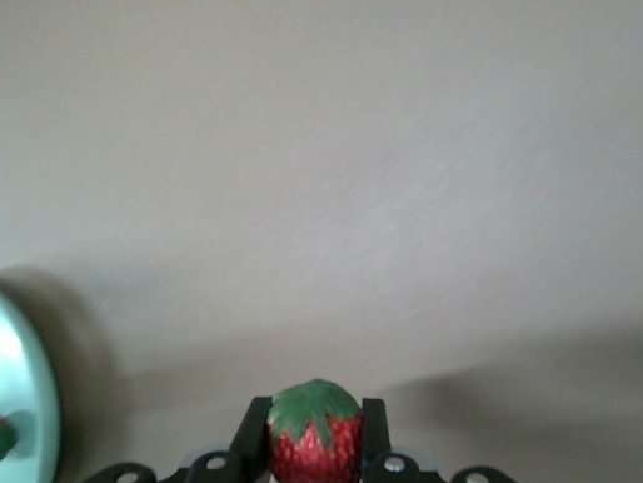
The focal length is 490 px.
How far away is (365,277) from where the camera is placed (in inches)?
9.11

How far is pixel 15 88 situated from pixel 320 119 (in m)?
0.234

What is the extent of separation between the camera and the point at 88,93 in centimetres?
31.4

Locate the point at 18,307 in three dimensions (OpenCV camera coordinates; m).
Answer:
(-0.204, 0.045, 0.338)

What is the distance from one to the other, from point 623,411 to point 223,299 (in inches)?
7.69

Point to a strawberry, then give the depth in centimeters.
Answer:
(315,443), 13.0 centimeters

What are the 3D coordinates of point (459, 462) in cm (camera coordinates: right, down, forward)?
(6.2, 9.9, 21.0)

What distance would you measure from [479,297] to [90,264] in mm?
235

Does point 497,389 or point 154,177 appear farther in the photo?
point 154,177

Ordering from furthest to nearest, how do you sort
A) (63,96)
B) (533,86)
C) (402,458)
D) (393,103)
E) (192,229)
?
(63,96) → (192,229) → (393,103) → (533,86) → (402,458)

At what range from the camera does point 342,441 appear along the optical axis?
131mm

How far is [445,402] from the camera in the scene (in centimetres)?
21.3

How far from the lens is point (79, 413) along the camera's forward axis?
0.309 metres

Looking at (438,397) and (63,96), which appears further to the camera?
(63,96)

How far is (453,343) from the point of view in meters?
0.213

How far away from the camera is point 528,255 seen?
0.201 m

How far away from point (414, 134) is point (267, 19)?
0.344 feet

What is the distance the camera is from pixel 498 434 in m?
0.203
